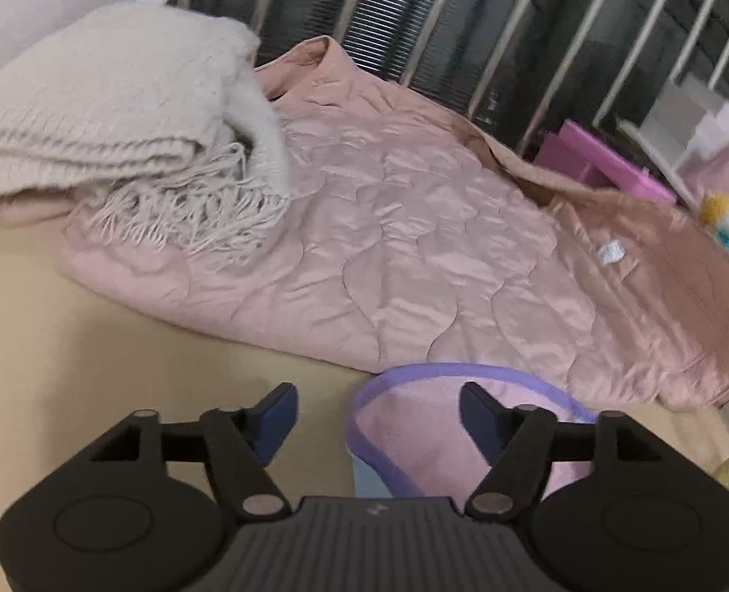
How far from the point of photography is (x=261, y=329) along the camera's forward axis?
220 mm

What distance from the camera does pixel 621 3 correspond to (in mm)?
490

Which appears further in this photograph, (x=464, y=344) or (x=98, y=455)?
(x=464, y=344)

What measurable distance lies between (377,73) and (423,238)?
17.23 inches

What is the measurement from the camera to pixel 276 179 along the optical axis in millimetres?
272

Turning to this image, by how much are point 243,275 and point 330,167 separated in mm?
206

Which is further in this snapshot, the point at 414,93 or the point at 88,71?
the point at 414,93

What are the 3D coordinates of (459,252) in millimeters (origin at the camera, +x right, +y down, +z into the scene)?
(87, -40, 352)

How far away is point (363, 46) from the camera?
585 millimetres

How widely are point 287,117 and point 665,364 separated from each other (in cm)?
55.6

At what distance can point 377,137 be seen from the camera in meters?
0.512

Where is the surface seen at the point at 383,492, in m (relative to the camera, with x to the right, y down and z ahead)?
(0.008, 0.095, 0.174)

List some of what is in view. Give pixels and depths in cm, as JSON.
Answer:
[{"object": "folded cream fringed blanket", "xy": [116, 131], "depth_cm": 20.9}, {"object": "pink quilted jacket", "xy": [422, 241], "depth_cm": 34.4}]

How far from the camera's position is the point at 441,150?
56.0 cm

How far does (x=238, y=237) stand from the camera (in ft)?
0.825

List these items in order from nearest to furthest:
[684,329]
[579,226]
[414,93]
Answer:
1. [684,329]
2. [579,226]
3. [414,93]

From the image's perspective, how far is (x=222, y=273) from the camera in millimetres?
236

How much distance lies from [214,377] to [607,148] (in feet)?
2.205
